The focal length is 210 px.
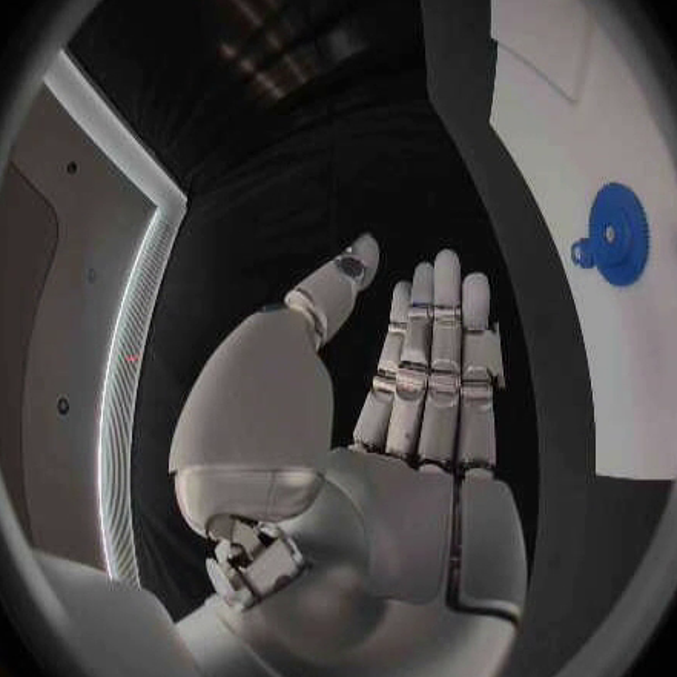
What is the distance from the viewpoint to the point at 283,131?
3.298 feet

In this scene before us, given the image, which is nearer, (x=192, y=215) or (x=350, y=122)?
(x=350, y=122)

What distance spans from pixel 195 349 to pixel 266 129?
1.098 meters

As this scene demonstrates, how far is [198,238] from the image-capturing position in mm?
1069

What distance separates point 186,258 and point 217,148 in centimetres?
63.2

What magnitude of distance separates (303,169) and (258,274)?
1.523ft

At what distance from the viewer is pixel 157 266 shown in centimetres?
109.5

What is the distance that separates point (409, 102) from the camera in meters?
0.741

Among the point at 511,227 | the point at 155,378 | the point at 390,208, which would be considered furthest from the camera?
the point at 155,378

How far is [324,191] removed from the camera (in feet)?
2.516

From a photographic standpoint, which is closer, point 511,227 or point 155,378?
point 511,227

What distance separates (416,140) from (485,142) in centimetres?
56.4

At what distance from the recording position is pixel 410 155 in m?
0.656

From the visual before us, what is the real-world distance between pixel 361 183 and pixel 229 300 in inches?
26.05

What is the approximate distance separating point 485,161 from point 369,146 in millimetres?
639

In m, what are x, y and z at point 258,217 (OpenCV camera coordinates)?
(-0.382, -0.460, 0.884)

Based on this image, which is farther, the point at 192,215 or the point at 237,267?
the point at 192,215

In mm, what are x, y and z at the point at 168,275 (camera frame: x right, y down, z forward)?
(-1183, -339, 1132)

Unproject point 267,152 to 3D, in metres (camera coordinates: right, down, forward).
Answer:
(-0.432, -0.896, 1.024)

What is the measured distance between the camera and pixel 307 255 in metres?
0.716

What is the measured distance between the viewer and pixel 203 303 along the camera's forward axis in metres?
0.886

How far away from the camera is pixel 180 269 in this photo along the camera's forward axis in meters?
1.071

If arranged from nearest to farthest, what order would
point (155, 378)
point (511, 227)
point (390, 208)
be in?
point (511, 227), point (390, 208), point (155, 378)
